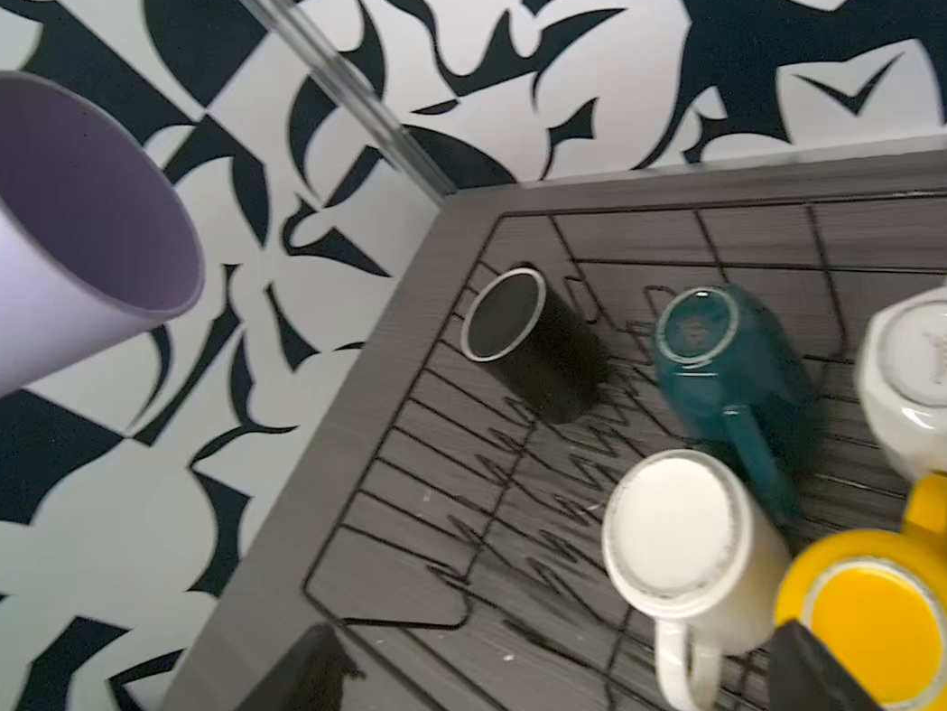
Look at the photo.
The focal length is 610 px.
the yellow mug at pixel [893, 629] horizontal side vs hand:
right
the yellow mug at pixel [893, 629] approach depth from the gripper tips (meters):
0.089
